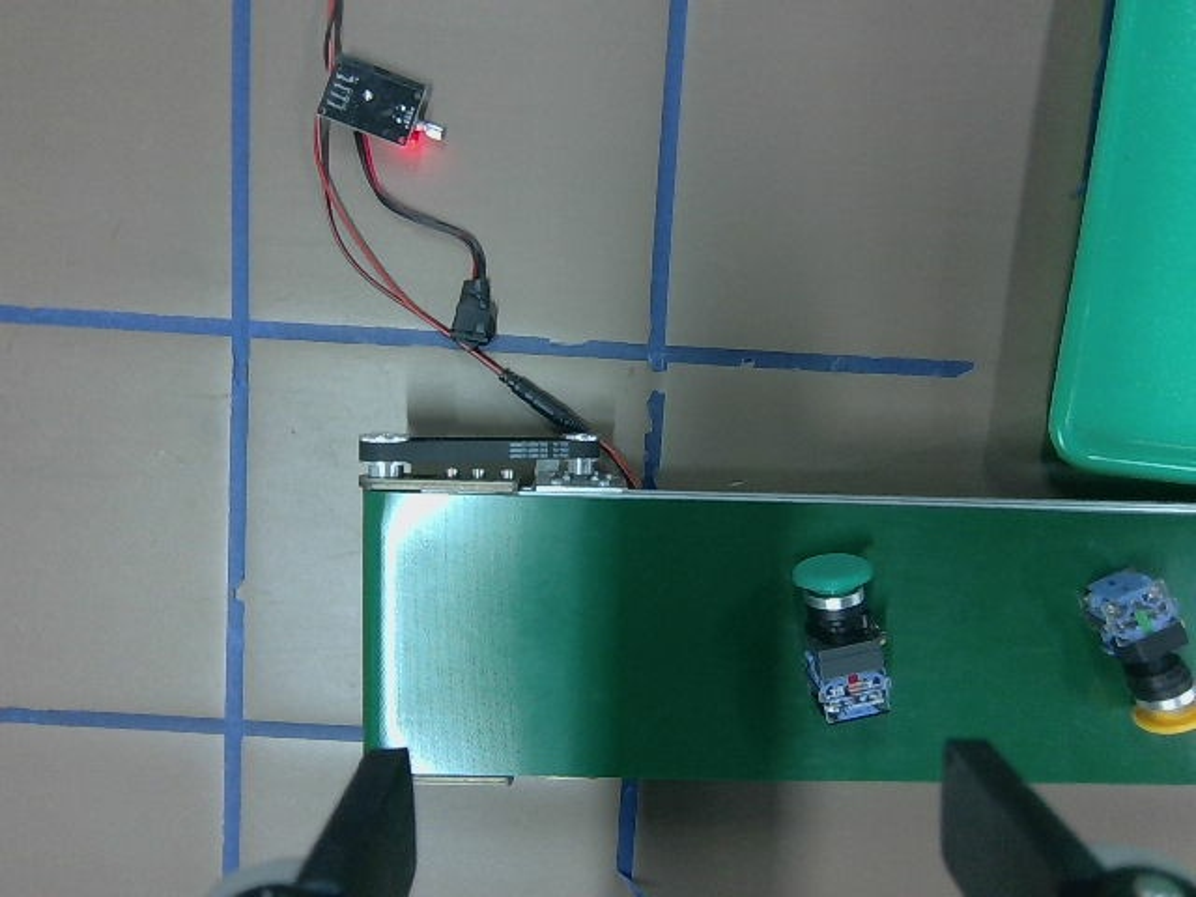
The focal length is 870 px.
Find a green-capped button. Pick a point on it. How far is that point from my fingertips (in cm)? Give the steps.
Where the fingertips would meet: at (670, 762), depth: about 16.0 cm
Green-capped button: at (828, 574), depth: about 43.3 cm
Ahead = object depth - fingertip depth = 43.3 - 16.0 = 27.3 cm
Right of the fingertips: about 10.0 cm
Down from the fingertips: about 0.4 cm
Total distance = sqrt(ahead^2 + right^2 + down^2) = sqrt(27.3^2 + 10.0^2 + 0.4^2) = 29.1 cm
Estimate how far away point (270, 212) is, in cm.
48.9
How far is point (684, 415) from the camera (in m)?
0.507
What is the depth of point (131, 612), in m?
0.514
